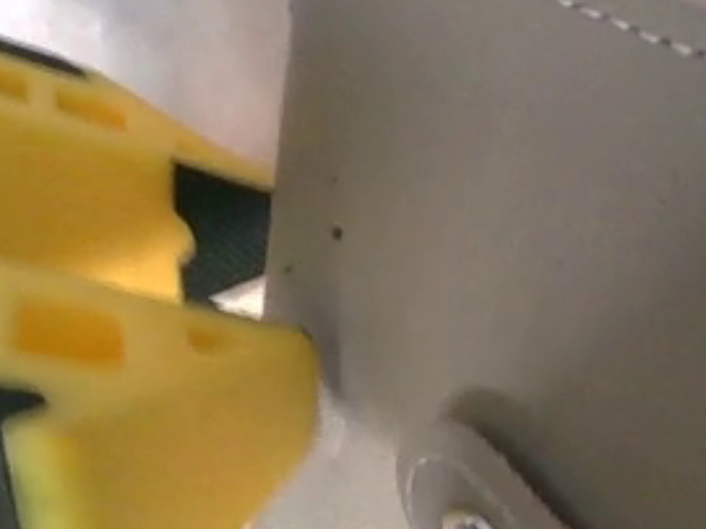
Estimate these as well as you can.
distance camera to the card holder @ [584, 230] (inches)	3.4
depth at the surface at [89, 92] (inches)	5.9
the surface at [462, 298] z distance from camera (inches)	3.9
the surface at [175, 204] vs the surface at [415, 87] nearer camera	surface at [415, 87]
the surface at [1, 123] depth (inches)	5.3
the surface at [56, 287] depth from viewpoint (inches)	4.2
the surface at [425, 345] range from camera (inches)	4.2
